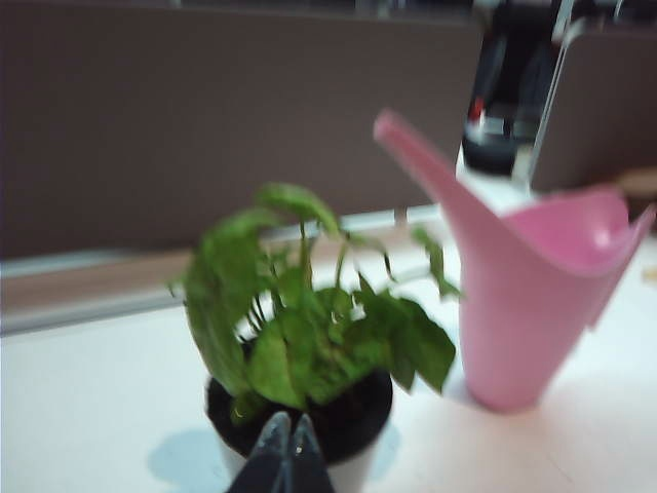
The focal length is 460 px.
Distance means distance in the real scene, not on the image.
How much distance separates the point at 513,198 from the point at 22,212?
0.91m

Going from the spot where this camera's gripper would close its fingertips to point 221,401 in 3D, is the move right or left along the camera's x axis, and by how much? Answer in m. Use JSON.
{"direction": "left", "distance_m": 0.069}

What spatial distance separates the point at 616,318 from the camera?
0.66 m

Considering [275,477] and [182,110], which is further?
[182,110]

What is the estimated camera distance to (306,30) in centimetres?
63.7

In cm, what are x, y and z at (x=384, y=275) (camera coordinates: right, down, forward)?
(7.2, 4.3, 71.3)

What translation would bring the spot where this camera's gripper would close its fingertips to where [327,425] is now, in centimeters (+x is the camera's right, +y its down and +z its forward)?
(0.3, 7.8, 20.8)

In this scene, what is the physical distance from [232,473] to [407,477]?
0.576 feet

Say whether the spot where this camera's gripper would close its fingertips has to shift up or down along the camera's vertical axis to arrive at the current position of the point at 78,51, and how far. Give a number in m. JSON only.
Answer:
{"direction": "up", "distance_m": 0.266}

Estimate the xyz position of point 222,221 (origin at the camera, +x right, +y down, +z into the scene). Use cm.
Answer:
(-18.0, -4.1, 72.8)

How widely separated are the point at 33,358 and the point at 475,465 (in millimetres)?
473

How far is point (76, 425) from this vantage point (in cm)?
44.0

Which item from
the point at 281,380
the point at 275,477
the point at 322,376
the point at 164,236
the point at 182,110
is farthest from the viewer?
the point at 164,236

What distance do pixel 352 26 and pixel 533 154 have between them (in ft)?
1.65

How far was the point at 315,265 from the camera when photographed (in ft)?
2.38

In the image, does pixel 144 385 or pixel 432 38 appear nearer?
pixel 144 385

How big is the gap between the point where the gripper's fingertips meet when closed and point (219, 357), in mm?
130

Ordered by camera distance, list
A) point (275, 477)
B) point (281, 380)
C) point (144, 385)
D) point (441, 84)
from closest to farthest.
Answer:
point (275, 477) < point (281, 380) < point (144, 385) < point (441, 84)

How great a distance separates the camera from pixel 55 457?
40.9 centimetres

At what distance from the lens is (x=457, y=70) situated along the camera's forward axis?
76.6cm

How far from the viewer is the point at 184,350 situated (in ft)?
1.77

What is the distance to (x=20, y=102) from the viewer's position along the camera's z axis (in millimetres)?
545

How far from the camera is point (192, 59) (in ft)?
1.96

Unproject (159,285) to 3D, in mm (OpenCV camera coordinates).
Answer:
(-246, 52, 647)

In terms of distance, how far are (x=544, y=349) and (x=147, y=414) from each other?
0.39 meters

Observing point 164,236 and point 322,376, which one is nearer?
point 322,376

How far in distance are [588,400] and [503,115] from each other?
3.775 feet
